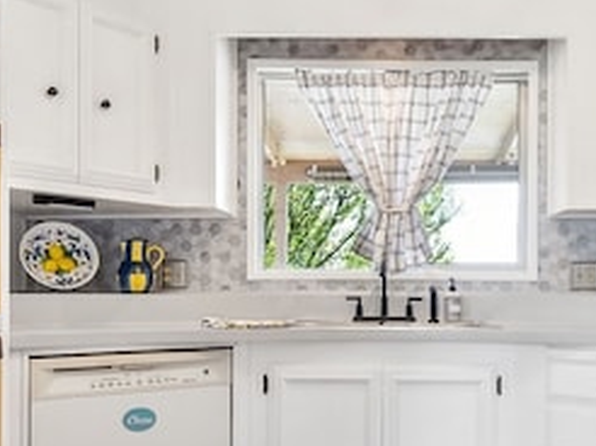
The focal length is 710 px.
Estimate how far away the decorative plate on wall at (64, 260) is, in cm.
276.7
